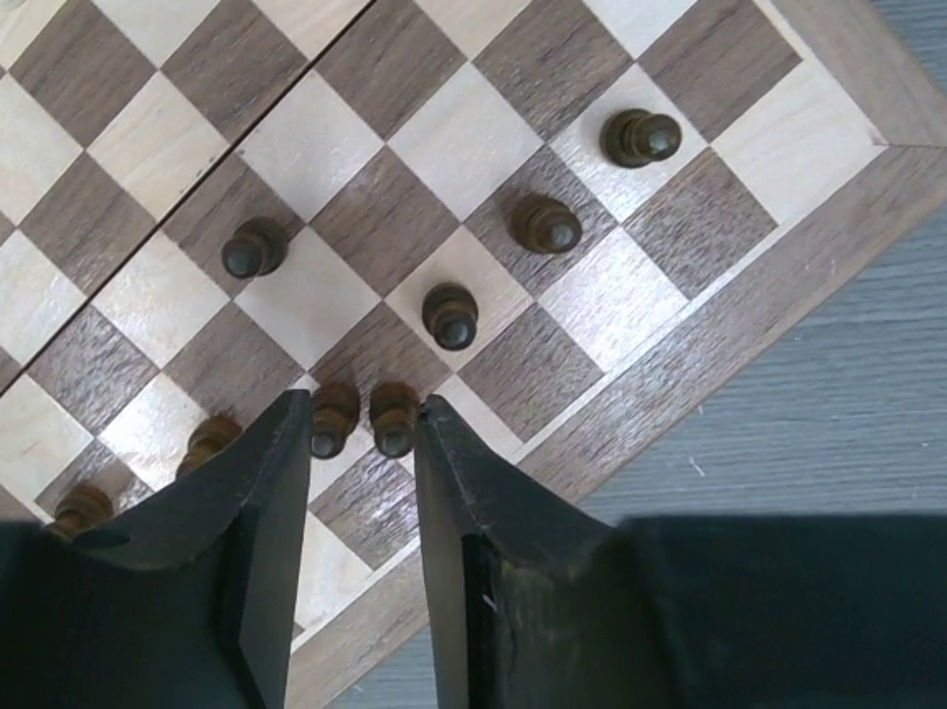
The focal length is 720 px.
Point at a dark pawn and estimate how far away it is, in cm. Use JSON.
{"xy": [640, 139], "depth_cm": 16.5}
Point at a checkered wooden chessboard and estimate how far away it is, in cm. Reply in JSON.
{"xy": [373, 73], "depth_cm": 18.8}
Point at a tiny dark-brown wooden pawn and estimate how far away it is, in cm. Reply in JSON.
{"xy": [393, 396], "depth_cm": 20.3}
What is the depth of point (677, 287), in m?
0.196
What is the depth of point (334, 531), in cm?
21.7
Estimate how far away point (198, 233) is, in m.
0.200
